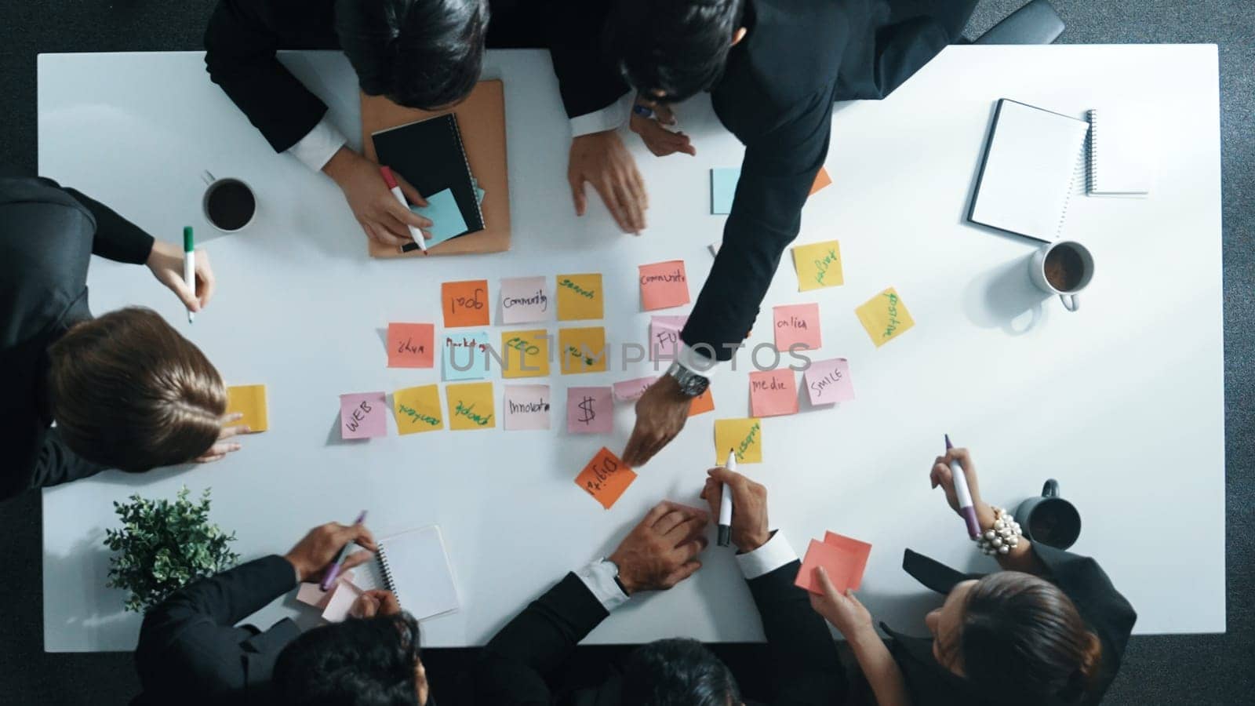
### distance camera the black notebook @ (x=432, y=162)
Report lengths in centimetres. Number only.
154.5

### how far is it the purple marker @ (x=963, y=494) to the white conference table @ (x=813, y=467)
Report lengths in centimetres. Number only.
22.5

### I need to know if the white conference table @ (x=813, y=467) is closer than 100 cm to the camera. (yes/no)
No

